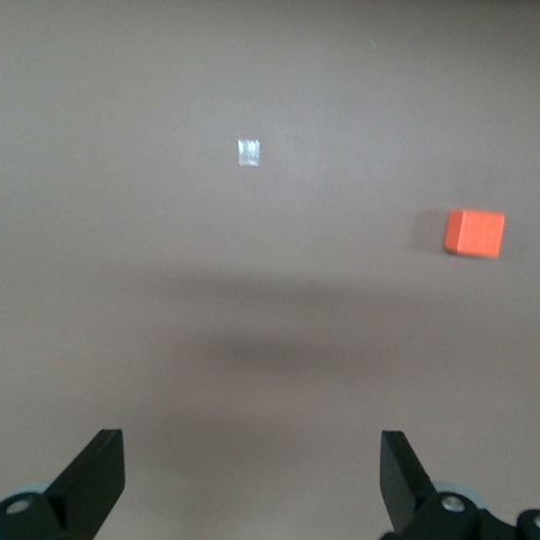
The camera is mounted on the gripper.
How far do the fingertips need to slide left or right to match up with the block at (474,235)?
A: right by 23.5 cm
B: left by 23.5 cm
A: right by 23.5 cm
how far away is the block at (474,235) from the camera in this shot
A: 25.0 cm
B: 50.7 cm
C: 12.3 cm
D: 102.8 cm
B: 50.7 cm
